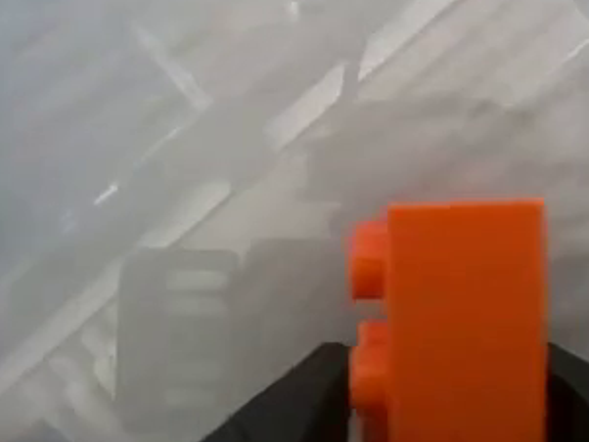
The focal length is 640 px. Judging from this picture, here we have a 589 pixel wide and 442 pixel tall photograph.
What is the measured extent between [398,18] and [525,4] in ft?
0.07

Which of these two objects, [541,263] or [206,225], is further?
[206,225]

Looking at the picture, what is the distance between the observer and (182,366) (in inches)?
4.34

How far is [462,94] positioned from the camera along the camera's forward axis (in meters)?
0.10

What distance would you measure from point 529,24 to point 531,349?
55 millimetres

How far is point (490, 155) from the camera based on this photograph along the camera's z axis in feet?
0.33

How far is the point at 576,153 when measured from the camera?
3.88 inches

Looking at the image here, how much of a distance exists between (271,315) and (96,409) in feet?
0.12

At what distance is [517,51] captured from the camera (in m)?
0.10

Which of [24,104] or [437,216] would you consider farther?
[24,104]

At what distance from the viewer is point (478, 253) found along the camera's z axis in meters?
0.07

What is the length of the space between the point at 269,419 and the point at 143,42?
6.5cm

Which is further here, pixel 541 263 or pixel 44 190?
pixel 44 190

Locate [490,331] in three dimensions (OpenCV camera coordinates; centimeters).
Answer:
(2.2, 1.3, 7.0)

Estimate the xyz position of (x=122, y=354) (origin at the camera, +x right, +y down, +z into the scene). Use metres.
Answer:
(-0.029, 0.023, 0.112)

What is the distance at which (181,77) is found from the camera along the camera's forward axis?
0.350ft

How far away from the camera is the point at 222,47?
105mm

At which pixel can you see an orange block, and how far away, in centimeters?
[458, 378], 7.1 centimeters
